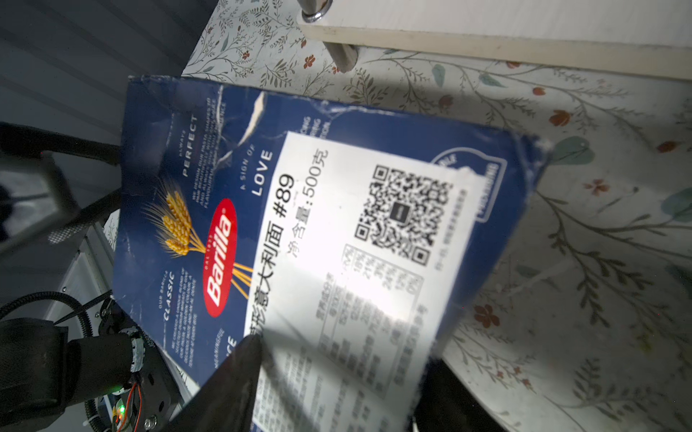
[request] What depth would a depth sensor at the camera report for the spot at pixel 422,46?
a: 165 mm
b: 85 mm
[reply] a
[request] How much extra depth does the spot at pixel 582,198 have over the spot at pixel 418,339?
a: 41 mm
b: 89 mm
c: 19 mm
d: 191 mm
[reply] b
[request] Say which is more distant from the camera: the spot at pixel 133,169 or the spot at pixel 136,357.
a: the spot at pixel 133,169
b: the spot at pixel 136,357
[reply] b
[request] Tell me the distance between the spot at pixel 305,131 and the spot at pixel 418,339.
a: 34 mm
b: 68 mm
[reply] b
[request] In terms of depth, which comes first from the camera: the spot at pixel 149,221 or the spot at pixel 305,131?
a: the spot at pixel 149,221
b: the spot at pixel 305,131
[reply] b
